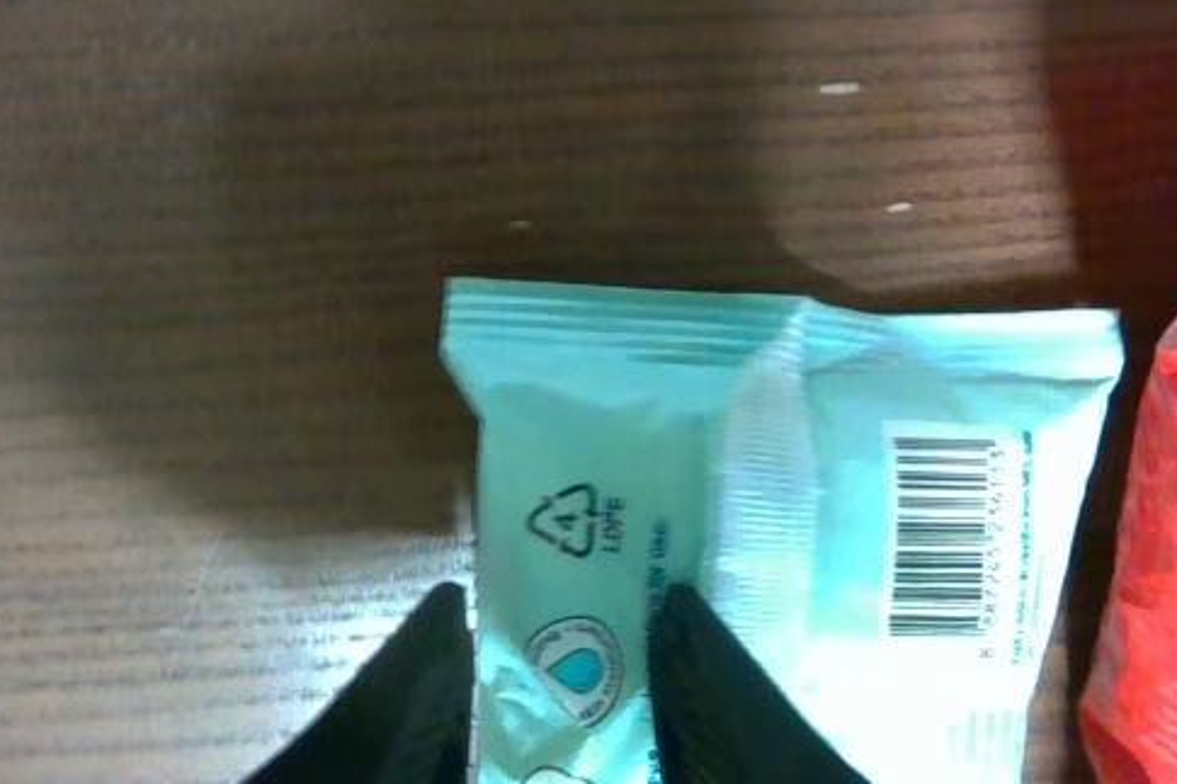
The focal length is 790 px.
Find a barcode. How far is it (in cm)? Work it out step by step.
Position in the image: (945, 467)
Edges: (941, 638), (946, 436)
Apparent size = √((946 - 941)² + (638 - 436)²) = 202 px
Physical size ≈ 2.7 cm
Distance = focal length · physical size / apparent size = 790 · 2.7 / 202 = 10.6 cm
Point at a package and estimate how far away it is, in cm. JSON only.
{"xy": [787, 452], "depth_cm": 9.9}
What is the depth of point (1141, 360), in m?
0.113
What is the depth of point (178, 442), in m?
0.103
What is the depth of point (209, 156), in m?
0.095
